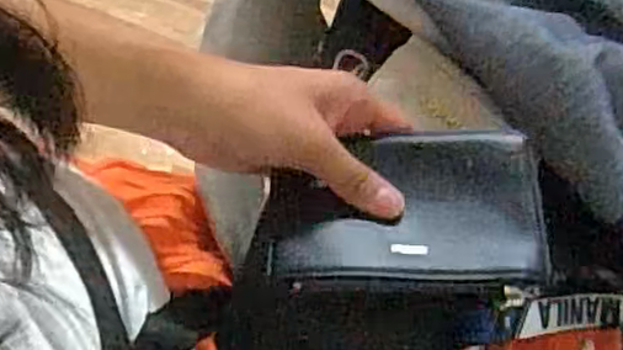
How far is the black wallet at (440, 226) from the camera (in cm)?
39.4
